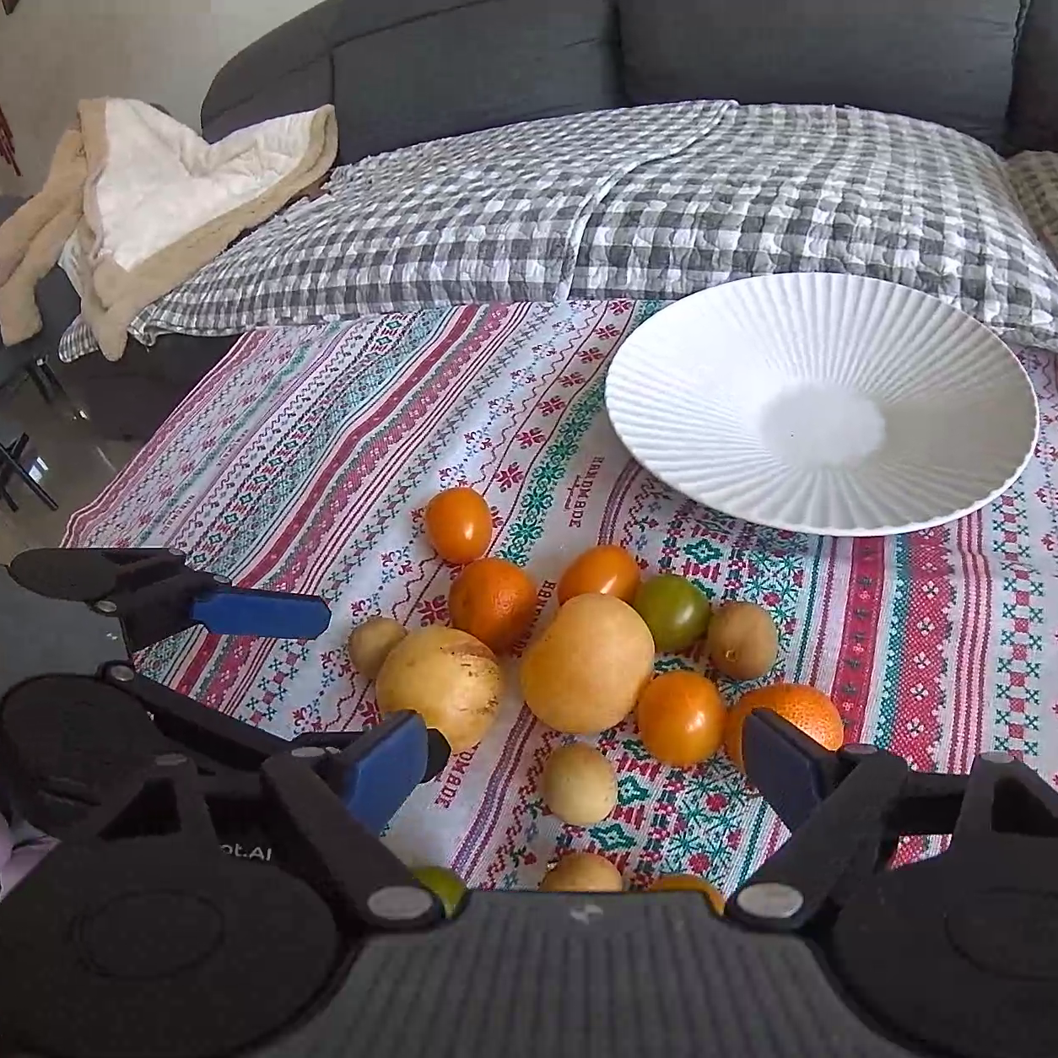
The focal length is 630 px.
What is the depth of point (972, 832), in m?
0.064
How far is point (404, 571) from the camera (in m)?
0.304
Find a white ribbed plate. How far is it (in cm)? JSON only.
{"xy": [844, 405], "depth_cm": 30.5}
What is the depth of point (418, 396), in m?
0.406
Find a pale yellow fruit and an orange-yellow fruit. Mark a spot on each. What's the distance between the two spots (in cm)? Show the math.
Pale yellow fruit: pixel (441, 672), depth ≈ 22.1 cm
Orange-yellow fruit: pixel (680, 709), depth ≈ 20.1 cm
Offset in the image plane ≈ 8.3 cm
Depth offset = 22.1 - 20.1 = 2.0 cm
Distance = √(offset in the image plane² + depth offset²) = √(8.3² + 2.0²) = 8.5 cm
